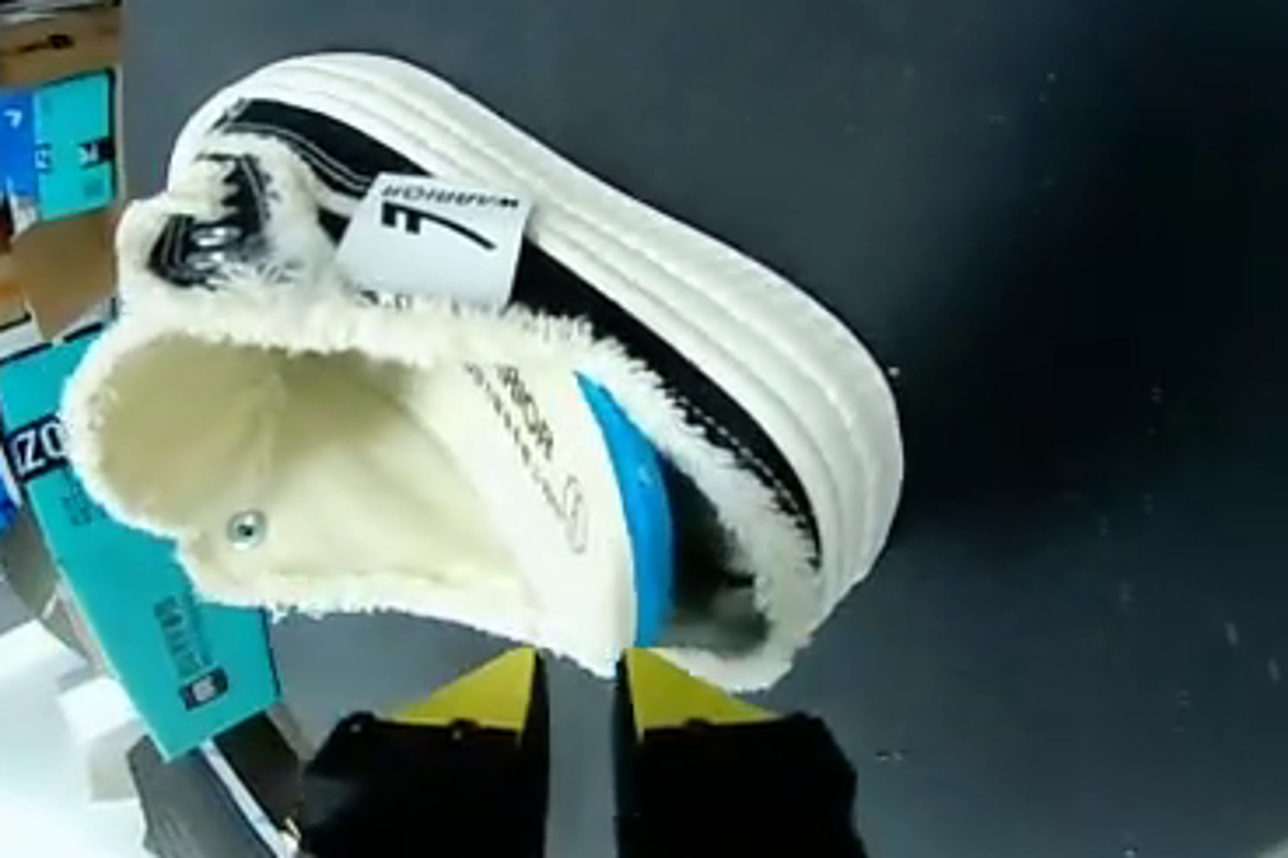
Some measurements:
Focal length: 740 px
In standard pixel coordinates, does the teal shoebox at x=190, y=660 have a larger x-coordinate than the white square label at x=432, y=239? Answer in JSON. -> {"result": "no"}
Leaving out the nearer of the teal shoebox at x=190, y=660 and the white ribbed rubber sole at x=757, y=337 to the camera, is the white ribbed rubber sole at x=757, y=337 the one left? Answer in JSON. -> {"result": "no"}
If pixel size alone were used to judge real size, would that method underestimate or overestimate the teal shoebox at x=190, y=660 relative to the shoe at x=642, y=450? Answer in JSON. -> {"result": "underestimate"}
Suppose the teal shoebox at x=190, y=660 is moved to where the shoe at x=642, y=450 now sits. Which way does it go in the image, right or left? Answer in JSON. -> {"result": "right"}
For an arm entering from the right edge of the camera's view, which of the white ribbed rubber sole at x=757, y=337 or the white square label at x=432, y=239 is first in line? Answer in JSON. -> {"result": "the white ribbed rubber sole"}
